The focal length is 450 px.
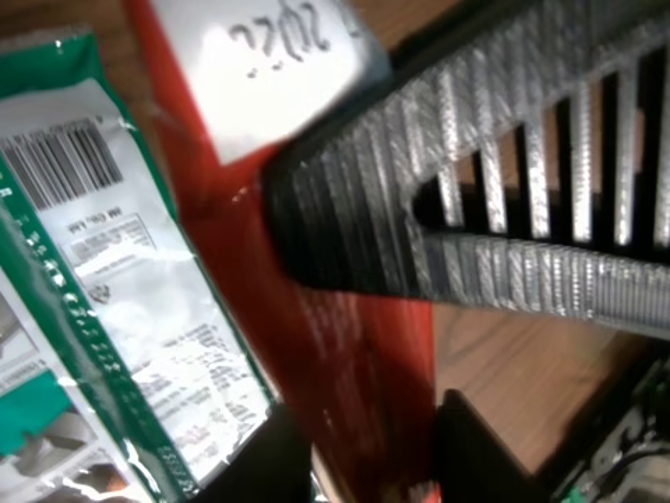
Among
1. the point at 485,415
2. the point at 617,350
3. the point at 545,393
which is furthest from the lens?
the point at 617,350

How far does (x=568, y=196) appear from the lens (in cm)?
5.0

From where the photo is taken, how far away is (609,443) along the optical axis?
0.378m

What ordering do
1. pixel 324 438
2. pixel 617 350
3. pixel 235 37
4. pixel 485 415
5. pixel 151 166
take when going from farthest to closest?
pixel 617 350, pixel 485 415, pixel 151 166, pixel 324 438, pixel 235 37

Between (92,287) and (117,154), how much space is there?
0.201 feet

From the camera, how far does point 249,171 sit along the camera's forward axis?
0.050m

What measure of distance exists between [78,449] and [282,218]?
214 mm

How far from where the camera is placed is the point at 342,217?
0.167ft

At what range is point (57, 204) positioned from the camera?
20.7cm

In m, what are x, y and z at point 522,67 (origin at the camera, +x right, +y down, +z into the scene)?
(0.019, -0.018, 0.043)

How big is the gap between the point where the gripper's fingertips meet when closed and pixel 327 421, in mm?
32

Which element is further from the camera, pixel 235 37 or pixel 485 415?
pixel 485 415

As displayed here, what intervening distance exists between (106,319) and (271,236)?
194 mm

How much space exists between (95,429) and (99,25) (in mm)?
186

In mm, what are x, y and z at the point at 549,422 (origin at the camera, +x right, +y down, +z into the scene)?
(186, 149, 375)

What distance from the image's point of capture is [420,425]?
0.242ft

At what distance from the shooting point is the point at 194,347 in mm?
240

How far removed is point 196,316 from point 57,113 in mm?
109

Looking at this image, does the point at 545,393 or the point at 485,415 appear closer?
the point at 485,415

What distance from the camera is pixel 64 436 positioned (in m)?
0.209

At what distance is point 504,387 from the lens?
0.349 meters

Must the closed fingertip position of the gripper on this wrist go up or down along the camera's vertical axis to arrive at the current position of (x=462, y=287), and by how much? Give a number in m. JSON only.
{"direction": "up", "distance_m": 0.029}

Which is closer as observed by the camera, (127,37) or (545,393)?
(127,37)

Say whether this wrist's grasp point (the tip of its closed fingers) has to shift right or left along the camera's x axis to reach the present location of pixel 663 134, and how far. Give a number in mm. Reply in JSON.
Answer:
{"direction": "right", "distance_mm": 28}

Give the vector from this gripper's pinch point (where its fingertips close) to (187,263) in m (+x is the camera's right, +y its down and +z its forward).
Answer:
(-0.082, -0.028, 0.142)

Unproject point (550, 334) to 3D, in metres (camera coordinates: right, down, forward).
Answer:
(0.183, 0.070, 0.367)
